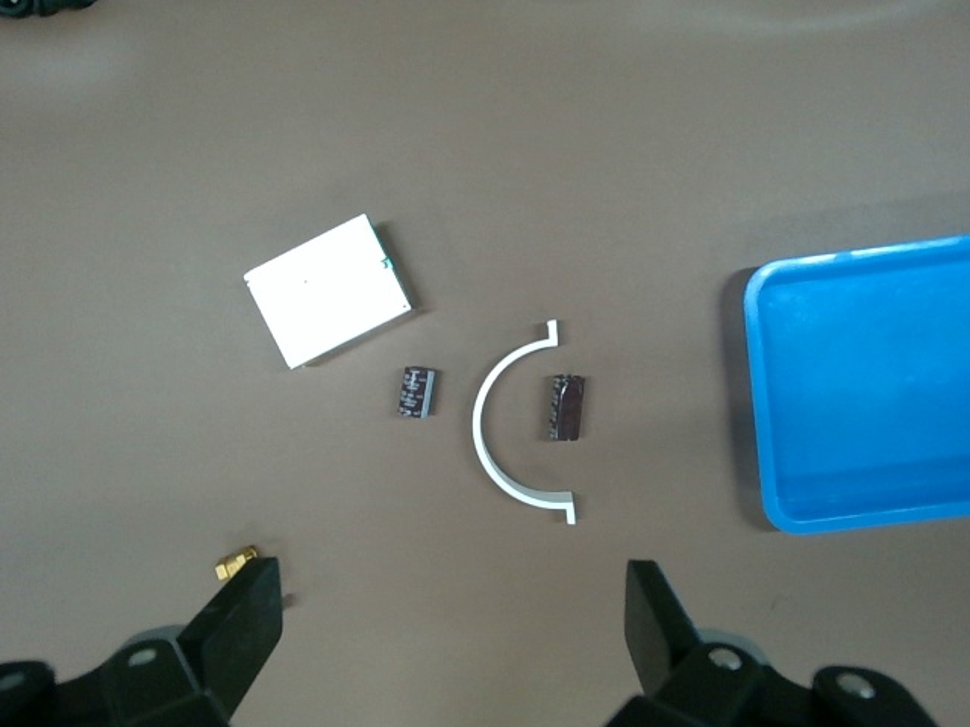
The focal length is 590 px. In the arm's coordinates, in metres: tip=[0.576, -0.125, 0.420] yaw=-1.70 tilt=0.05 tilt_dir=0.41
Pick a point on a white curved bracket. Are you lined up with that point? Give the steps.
White curved bracket: at (553, 500)
Going straight down, the gripper lands at: (492, 413)
Gap right in the image ≈ 0.059 m
Gap up in the image ≈ -0.085 m
Image right, in the arm's axes = (cos(yaw), sin(yaw)) = (cos(-1.70), sin(-1.70)) = (-0.129, -0.992)
Image up, in the arm's axes = (-sin(yaw), cos(yaw)) = (0.992, -0.129)
Move = gap right * image right + gap up * image up = 0.059 * (-0.129, -0.992) + (-0.085) * (0.992, -0.129) = (-0.092, -0.048) m
New position = tip + move = (0.576, -0.125) + (-0.092, -0.048) = (0.484, -0.173) m
Length of the move = sqrt((-0.092)^2 + (-0.048)^2) = 0.104 m
Lined up (within 0.02 m)? 0.104 >= 0.02, so no
